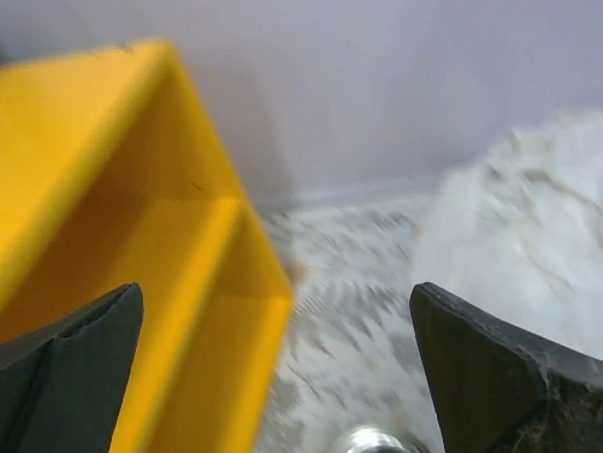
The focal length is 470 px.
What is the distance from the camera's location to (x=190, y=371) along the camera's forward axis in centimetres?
53.5

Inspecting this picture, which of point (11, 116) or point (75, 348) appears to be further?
point (11, 116)

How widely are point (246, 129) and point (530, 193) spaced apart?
1.172ft

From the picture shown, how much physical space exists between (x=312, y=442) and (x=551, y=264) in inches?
12.20

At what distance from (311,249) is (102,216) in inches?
10.59

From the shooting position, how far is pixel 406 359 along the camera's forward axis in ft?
1.62

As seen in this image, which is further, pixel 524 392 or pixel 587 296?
pixel 587 296

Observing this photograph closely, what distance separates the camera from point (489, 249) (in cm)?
53.3

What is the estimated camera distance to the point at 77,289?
41.4cm

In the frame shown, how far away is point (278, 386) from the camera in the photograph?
512 millimetres

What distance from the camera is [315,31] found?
20.53 inches

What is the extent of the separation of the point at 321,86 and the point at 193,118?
237 mm

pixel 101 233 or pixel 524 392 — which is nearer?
pixel 524 392

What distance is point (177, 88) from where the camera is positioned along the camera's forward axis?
35.5cm

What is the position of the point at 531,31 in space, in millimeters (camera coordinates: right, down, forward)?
(242, -205, 508)

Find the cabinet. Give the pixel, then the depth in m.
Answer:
(71,242), 0.458 m

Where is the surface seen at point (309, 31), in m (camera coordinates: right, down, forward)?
(0.009, -0.214, 0.522)

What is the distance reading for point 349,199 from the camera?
0.67m
